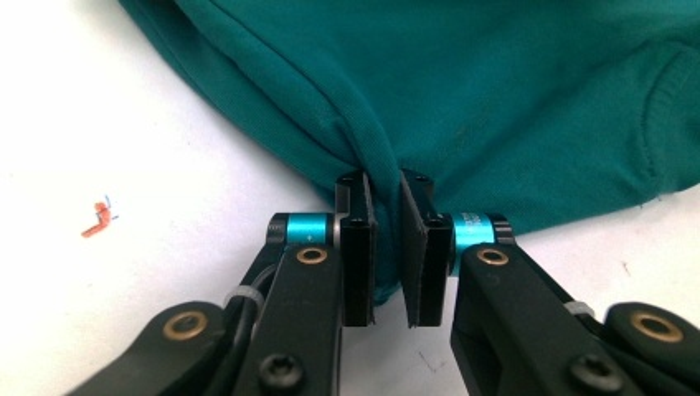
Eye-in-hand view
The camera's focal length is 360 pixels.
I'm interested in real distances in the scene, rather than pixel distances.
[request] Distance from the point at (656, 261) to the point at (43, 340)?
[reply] Looks like 186 millimetres.
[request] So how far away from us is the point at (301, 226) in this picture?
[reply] Maybe 78 millimetres.
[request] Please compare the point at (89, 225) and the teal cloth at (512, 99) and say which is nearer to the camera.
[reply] The point at (89, 225) sits closer.
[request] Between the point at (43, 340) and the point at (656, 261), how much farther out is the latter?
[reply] The gap is 34 millimetres.
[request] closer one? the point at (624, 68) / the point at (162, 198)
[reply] Pretty sure it's the point at (162, 198).
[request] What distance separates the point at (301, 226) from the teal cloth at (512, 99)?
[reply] It's about 97 millimetres.
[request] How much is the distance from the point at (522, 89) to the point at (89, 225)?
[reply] roughly 153 millimetres
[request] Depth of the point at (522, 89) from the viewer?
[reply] Somewhere near 135 millimetres.
